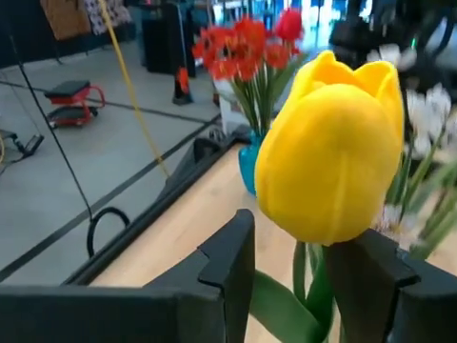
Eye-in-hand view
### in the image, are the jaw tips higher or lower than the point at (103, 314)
Higher

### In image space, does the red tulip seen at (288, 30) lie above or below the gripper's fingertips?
Above

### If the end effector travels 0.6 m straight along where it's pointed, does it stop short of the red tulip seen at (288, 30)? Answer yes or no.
No

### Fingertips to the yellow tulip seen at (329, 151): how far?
0.045 m

